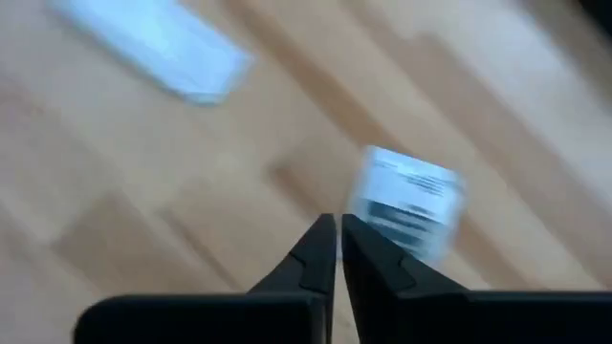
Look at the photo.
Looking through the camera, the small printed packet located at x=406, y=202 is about 15.5 cm away.
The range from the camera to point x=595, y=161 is 16.9 cm.
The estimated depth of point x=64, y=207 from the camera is 13.7 cm.
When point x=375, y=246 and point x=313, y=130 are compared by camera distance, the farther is point x=313, y=130.
